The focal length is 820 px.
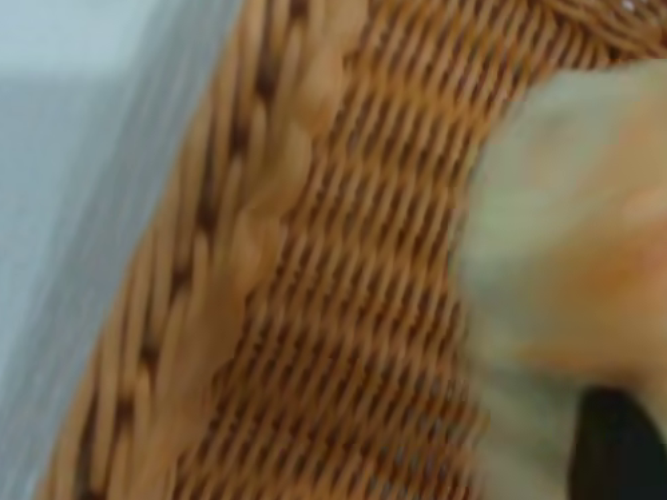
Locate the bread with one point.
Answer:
[618, 238]

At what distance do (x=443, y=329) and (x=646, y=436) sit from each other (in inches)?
5.71

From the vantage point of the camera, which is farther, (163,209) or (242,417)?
(242,417)

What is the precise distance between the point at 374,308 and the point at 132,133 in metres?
0.085

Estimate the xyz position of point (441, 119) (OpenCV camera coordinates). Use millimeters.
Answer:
(33, -39, 246)

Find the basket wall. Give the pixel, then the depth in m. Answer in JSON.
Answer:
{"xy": [334, 332], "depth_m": 0.239}

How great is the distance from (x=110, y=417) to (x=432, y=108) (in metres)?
0.142

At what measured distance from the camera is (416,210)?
0.804 ft

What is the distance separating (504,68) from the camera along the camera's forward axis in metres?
0.253

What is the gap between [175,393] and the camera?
166 millimetres

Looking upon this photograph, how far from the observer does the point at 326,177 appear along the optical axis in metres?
0.236

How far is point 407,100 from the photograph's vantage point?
0.795 ft

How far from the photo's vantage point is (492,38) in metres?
0.251

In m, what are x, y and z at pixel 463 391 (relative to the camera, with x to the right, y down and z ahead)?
(0.040, 0.044, 0.253)

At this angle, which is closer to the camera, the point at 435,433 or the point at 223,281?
the point at 223,281

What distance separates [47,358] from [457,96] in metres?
0.140

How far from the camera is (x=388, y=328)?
244mm

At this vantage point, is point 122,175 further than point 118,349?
Yes

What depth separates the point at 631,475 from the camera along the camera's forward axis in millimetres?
95
